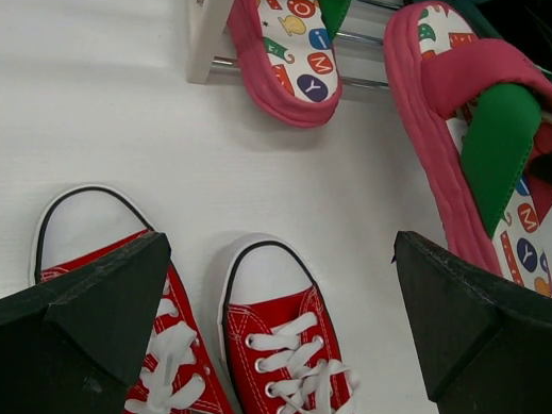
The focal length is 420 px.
From the camera's viewpoint, the farther of the point at column 203, row 391 and the point at column 4, row 65 is the point at column 4, row 65.
The estimated distance from the point at column 248, row 263 to the point at column 418, row 84 is 0.178 metres.
Between the point at column 418, row 84 and the point at column 171, row 320, the lens is nearest to the point at column 171, row 320.
For the point at column 353, row 396 versus the point at column 294, row 221, the deeper object is the point at column 294, row 221.
From the lens, the point at column 248, row 263 is about 0.297 metres away.
As the crow flies, the point at column 294, row 221 to the point at column 171, row 320 is 0.149 metres.
The distance of the point at column 4, row 65 from the point at column 353, row 396 is about 0.352 metres.
